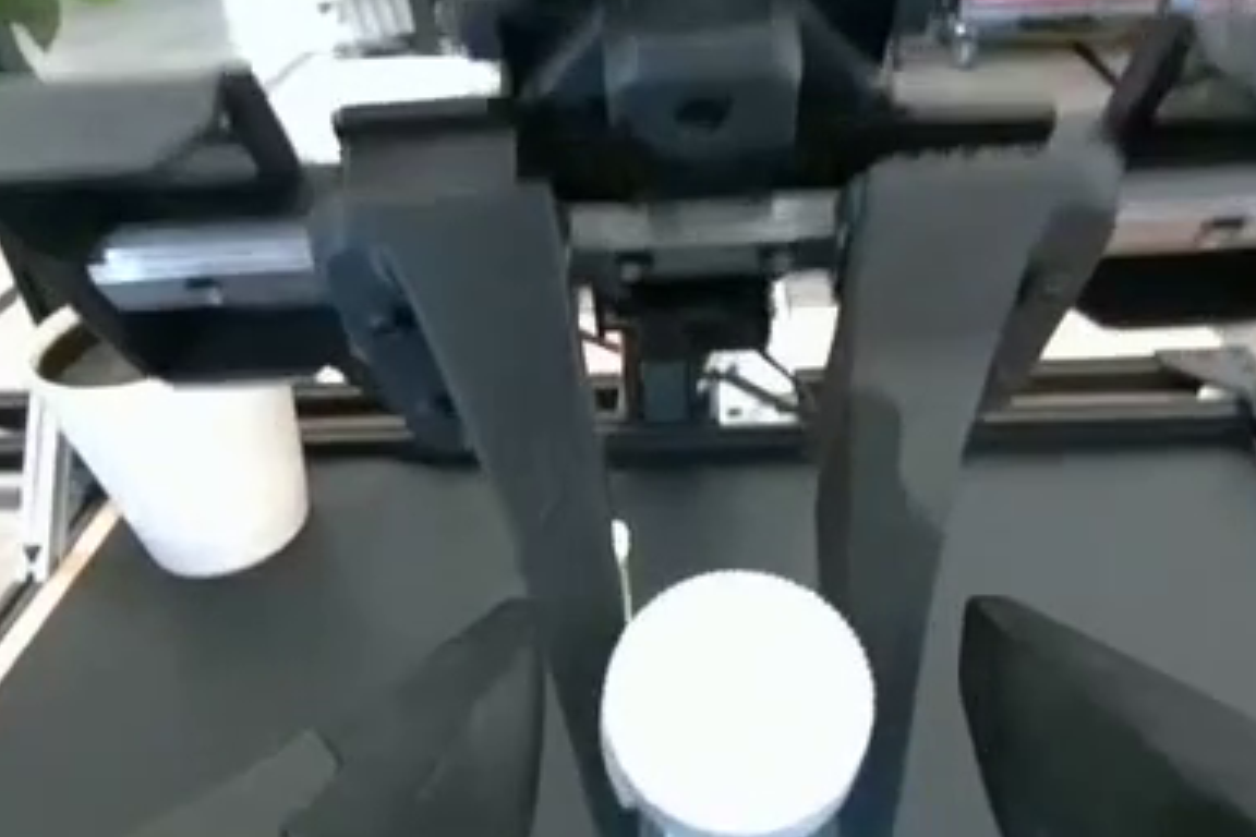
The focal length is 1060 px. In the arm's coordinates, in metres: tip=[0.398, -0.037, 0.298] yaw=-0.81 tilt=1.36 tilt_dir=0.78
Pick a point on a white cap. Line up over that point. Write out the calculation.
White cap: pixel (734, 694)
Where the gripper would land: (750, 650)
Error right in the image ≈ -0.002 m
Error up in the image ≈ -0.004 m
Image right, in the arm's axes = (cos(yaw), sin(yaw)) = (cos(-0.81), sin(-0.81)) = (0.689, -0.724)
Image up, in the arm's axes = (-sin(yaw), cos(yaw)) = (0.724, 0.689)
Move = error right · image right + error up · image up = -0.002 · (0.689, -0.724) + (-0.004) · (0.724, 0.689) = (-0.004, -0.001) m
Target = tip + move = (0.398, -0.037) + (-0.004, -0.001) = (0.394, -0.038) m
Length of the move = √((-0.004)² + (-0.001)²) = 0.004 m
Lined up to begin with (within 0.02 m)? 0.004 < 0.02, so yes
